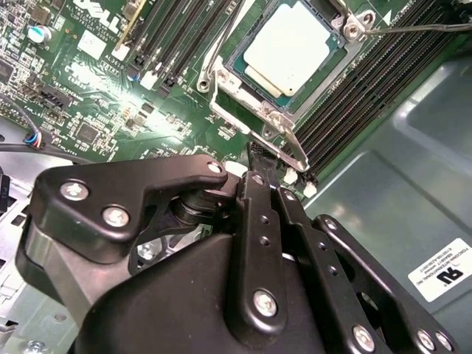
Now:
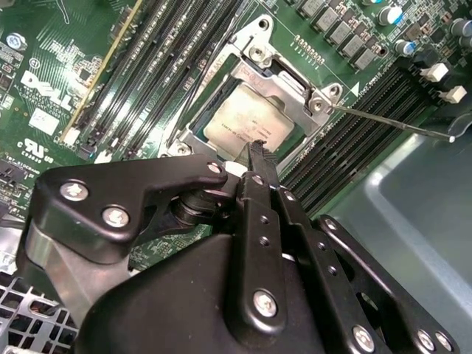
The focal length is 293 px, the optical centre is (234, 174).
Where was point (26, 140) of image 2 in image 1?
[74, 64]
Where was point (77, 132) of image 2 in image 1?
[127, 49]
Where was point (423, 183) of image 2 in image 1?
[453, 107]
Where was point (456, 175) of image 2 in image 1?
out of view
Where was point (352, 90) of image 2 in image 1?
[384, 18]
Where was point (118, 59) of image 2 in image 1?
out of view
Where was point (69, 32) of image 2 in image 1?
out of view
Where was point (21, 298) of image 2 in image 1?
hidden
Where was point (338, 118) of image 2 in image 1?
[370, 47]
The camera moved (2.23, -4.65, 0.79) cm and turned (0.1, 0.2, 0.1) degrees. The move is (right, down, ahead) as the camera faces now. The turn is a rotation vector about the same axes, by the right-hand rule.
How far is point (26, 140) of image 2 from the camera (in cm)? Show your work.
Match in image 1: (74, 64)
Lens distortion: small
Without the rotation = (74, 64) rotated by (-0.1, -0.2, -0.1) degrees = (73, 65)
Shift in y = 65 − 140 = -75 px
Pixels from centre = 65 − 174 = -109 px
Depth = (focal length × move down − pixels from centre × move ahead) / shift = (293 × (-4.65) − (-109) × 0.79) / (-75) = (-1362.45 − (-86.11)) / (-75) = -1276.34 / (-75) = 17.0 cm
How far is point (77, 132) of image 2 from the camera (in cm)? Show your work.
Match in image 1: (127, 49)
Lens distortion: small
Without the rotation = (127, 49) rotated by (-0.1, -0.2, -0.1) degrees = (126, 50)
Shift in y = 50 − 132 = -82 px
Pixels from centre = 50 − 174 = -124 px
Depth = (focal length × move down − pixels from centre × move ahead) / shift = (293 × (-4.65) − (-124) × 0.79) / (-82) = (-1362.45 − (-97.96)) / (-82) = -1264.49 / (-82) = 15.4 cm
